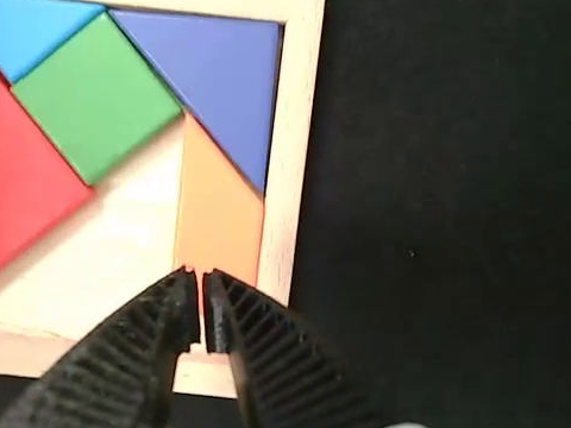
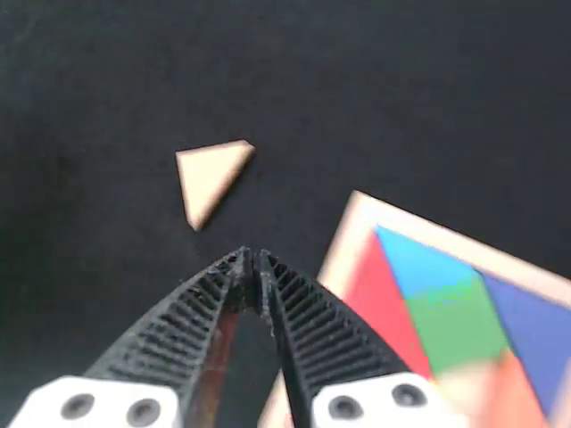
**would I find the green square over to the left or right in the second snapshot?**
right

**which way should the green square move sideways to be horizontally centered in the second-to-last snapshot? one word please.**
right

